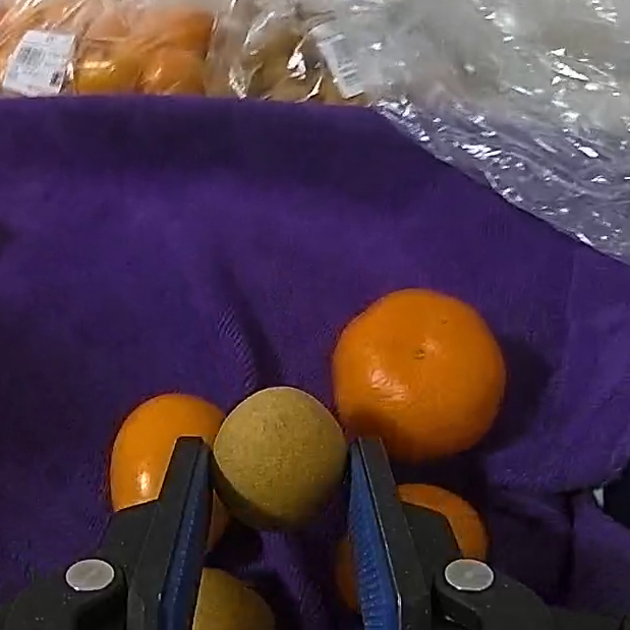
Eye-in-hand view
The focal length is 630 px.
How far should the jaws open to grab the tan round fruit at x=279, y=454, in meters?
0.025 m
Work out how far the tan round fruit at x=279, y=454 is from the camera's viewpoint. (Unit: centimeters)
11.1 cm
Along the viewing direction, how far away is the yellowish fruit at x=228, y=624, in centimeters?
11.5 cm
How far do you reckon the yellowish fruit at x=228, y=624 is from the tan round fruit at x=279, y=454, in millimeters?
40 mm
